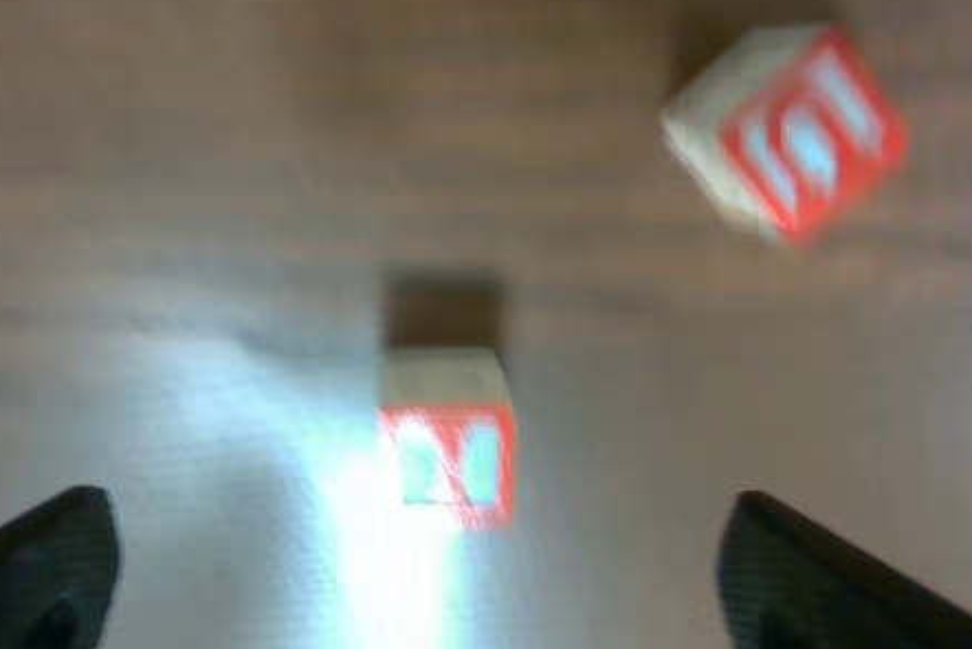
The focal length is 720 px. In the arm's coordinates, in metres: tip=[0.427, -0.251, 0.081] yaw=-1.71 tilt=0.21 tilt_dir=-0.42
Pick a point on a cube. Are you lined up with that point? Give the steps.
Cube: pixel (786, 128)
Where the gripper would land: (389, 320)
Gap right in the image: about 0.078 m
Gap up in the image: about 0.050 m
Image right, in the arm's axes = (cos(yaw), sin(yaw)) = (cos(-1.71), sin(-1.71)) = (-0.139, -0.990)
Image up, in the arm's axes = (-sin(yaw), cos(yaw)) = (0.990, -0.139)
Move = gap right * image right + gap up * image up = 0.078 * (-0.139, -0.990) + 0.050 * (0.990, -0.139) = (0.039, -0.084) m
New position = tip + move = (0.427, -0.251) + (0.039, -0.084) = (0.466, -0.335) m
Length of the move = sqrt(0.039^2 + (-0.084)^2) = 0.093 m
Lined up (within 0.02 m)? 0.093 >= 0.02, so no
